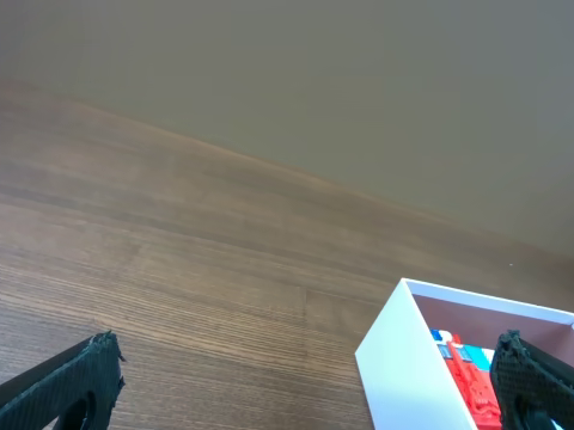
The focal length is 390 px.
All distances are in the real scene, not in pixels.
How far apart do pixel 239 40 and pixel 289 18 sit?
74mm

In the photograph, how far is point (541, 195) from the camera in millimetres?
637

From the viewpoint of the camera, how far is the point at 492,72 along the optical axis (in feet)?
1.766

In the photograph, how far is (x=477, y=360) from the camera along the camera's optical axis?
0.302 metres

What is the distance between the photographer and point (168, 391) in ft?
0.844

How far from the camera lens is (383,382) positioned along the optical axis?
0.927 feet

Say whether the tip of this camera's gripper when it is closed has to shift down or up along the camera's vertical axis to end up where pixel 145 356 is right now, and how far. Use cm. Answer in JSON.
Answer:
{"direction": "down", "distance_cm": 6.4}

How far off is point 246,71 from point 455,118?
1.042ft

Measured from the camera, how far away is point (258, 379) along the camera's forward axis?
0.285 m

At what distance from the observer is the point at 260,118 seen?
588 millimetres

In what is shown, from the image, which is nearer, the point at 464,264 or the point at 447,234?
the point at 464,264

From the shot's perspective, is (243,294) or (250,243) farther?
(250,243)

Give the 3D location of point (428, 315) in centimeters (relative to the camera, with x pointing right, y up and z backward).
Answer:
(12.0, -8.5, -32.0)

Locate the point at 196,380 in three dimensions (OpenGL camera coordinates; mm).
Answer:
(-62, -114, -270)

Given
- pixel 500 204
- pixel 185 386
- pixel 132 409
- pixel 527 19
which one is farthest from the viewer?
pixel 500 204

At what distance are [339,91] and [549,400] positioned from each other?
53.7 centimetres

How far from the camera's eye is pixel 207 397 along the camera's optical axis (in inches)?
10.31

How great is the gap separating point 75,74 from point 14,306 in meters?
0.407

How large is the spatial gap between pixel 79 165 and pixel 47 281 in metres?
0.187

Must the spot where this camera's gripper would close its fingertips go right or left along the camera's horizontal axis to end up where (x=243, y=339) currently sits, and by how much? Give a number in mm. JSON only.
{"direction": "left", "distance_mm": 39}

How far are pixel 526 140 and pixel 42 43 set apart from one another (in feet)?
2.369

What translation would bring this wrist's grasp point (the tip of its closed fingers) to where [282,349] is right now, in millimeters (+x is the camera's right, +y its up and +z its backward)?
(-7, -75, -221)

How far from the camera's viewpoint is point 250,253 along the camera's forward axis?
16.10 inches

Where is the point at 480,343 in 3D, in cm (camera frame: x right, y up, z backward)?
(17.6, -11.7, -34.2)

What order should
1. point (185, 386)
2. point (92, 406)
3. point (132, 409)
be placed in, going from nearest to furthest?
point (92, 406) → point (132, 409) → point (185, 386)

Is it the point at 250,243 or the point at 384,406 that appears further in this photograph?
the point at 250,243

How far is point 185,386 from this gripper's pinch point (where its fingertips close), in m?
0.201
